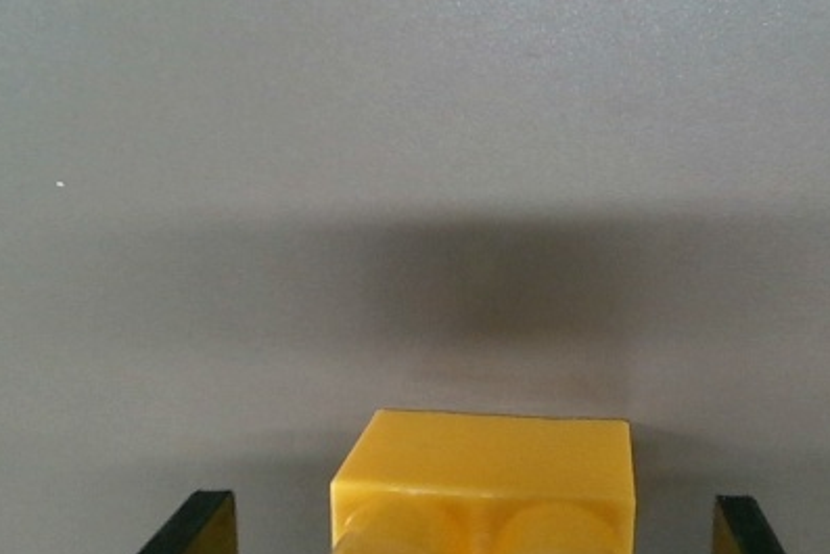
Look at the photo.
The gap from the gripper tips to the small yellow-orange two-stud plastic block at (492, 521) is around 0.5 cm.
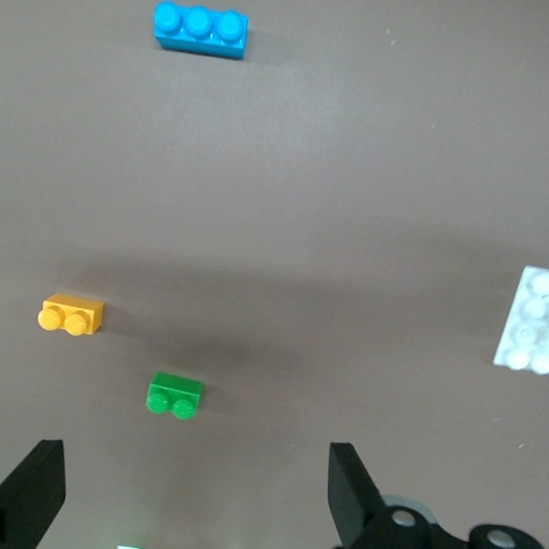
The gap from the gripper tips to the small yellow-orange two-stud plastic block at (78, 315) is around 39.4 cm.
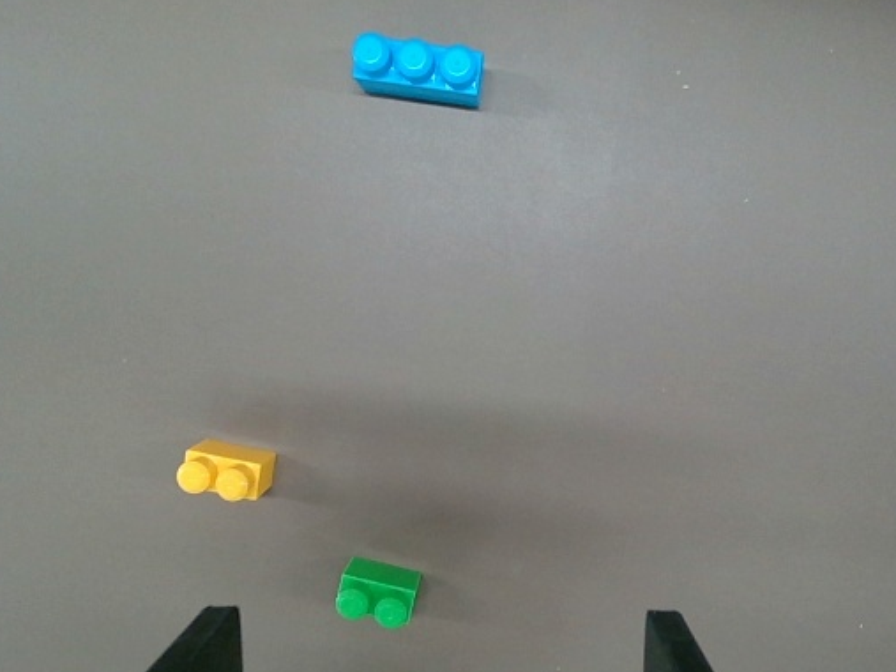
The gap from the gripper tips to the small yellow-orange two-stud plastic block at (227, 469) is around 42.6 cm.
